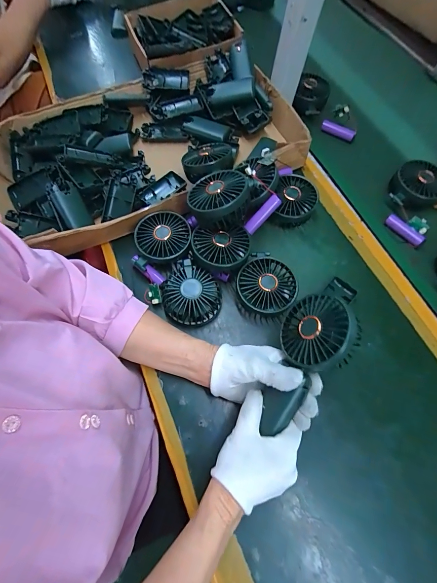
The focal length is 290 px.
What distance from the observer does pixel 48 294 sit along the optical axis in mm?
301

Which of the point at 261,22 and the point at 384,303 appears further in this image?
the point at 261,22

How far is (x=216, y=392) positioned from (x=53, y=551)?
206 millimetres

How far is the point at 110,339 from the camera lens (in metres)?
0.361

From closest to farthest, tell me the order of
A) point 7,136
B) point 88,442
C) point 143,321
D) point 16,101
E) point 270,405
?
1. point 88,442
2. point 270,405
3. point 143,321
4. point 7,136
5. point 16,101

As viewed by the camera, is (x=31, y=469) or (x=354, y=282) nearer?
(x=31, y=469)

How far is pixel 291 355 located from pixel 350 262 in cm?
22.8

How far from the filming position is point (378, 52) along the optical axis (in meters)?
0.745

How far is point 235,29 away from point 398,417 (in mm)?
747

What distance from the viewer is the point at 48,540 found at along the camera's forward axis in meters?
0.207

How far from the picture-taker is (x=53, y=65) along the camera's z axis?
0.628m

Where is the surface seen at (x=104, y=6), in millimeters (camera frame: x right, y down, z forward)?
(-307, -762, 746)

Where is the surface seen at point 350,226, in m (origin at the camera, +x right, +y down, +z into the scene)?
(0.226, -0.111, 0.501)

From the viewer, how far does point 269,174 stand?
0.433m

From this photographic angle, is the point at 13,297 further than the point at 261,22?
No

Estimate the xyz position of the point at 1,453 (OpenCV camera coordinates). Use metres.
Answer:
(-0.159, 0.119, 0.203)

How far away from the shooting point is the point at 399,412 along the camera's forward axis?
1.294ft

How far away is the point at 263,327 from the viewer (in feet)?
1.421

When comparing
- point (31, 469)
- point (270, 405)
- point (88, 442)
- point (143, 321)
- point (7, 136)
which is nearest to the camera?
point (31, 469)

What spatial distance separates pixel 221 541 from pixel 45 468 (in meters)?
0.183

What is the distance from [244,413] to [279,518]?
0.435 ft

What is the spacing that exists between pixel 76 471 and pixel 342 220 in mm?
514

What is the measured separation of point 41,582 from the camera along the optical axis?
19.2 cm
